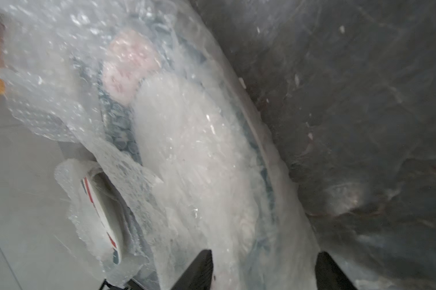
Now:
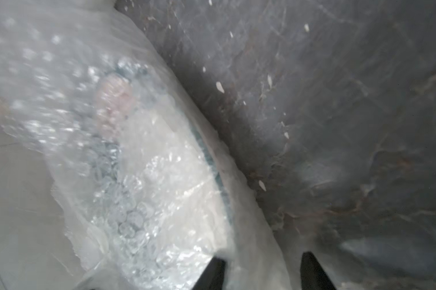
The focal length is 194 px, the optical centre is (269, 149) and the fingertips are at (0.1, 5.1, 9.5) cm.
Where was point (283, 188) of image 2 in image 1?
[302, 186]
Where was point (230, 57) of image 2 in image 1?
[255, 53]
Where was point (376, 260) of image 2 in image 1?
[394, 261]
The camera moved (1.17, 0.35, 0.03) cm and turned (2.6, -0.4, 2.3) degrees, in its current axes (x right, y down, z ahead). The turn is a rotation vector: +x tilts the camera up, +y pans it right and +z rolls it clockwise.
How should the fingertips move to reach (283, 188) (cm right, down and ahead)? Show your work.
Match in image 1: (302, 186)
Lens distortion: small
Corrected for the turn = (302, 186) rotated by (-2.6, 0.4, -2.3) degrees = (305, 194)
Parallax in x = 305 − 283 = 22 px
Pixels from centre = 305 − 269 = 36 px
Depth = (focal length × move right − pixels from centre × move ahead) / parallax = (194 × 1.17 − 36 × 0.03) / 22 = (226.98 − 1.08) / 22 = 225.9 / 22 = 10.3 cm
Right of the camera ≈ 0.8 cm
Down from the camera ≈ 1.9 cm
Offset = (right, down, depth) − fingertips = (0.8, 1.9, 10.3) − (0.1, 5.1, 9.5) = (0.7, -3.2, 0.8) cm
If I closed now, would that point be between the fingertips? no
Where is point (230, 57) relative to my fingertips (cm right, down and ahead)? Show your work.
Match in image 1: (255, 53)
Lens distortion: small
Corrected for the turn = (255, 53) rotated by (-2.6, 0.4, -2.3) degrees = (253, 64)
Parallax in x = 253 − 230 = 23 px
Pixels from centre = 253 − 269 = -16 px
Depth = (focal length × move right − pixels from centre × move ahead) / parallax = (194 × 1.17 − (-16) × 0.03) / 23 = (226.98 − (-0.48)) / 23 = 227.46 / 23 = 9.9 cm
Right of the camera ≈ -2.0 cm
Down from the camera ≈ -4.4 cm
Offset = (right, down, depth) − fingertips = (-2.0, -4.4, 9.9) − (0.1, 5.1, 9.5) = (-2.1, -9.5, 0.4) cm
If I closed now, would that point be between the fingertips? no
